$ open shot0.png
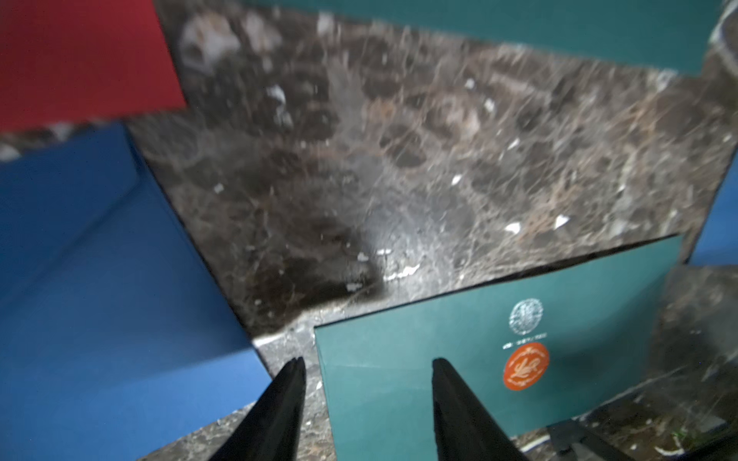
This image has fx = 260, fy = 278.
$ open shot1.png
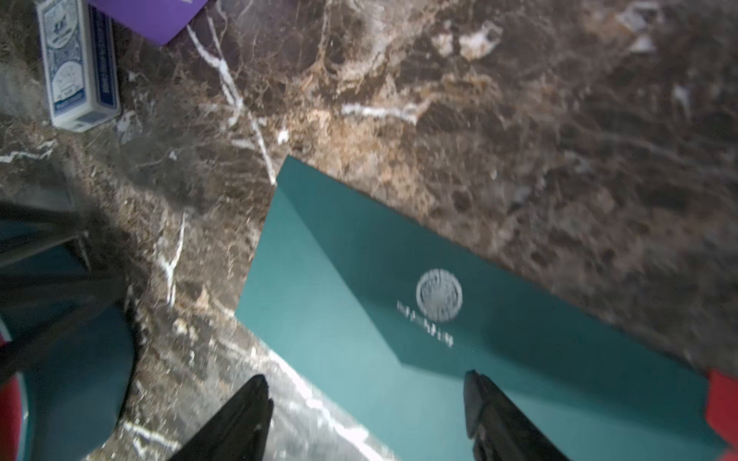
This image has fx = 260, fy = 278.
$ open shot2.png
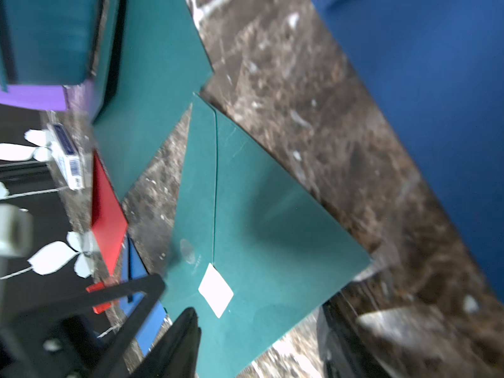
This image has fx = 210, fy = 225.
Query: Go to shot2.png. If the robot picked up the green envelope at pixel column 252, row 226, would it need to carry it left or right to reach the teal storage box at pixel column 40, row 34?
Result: Left
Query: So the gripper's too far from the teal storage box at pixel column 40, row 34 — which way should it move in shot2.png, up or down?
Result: Up
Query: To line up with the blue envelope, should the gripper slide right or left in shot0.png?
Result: Left
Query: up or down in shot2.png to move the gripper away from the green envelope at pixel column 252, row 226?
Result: Down
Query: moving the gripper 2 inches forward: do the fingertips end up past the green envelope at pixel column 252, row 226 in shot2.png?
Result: Yes
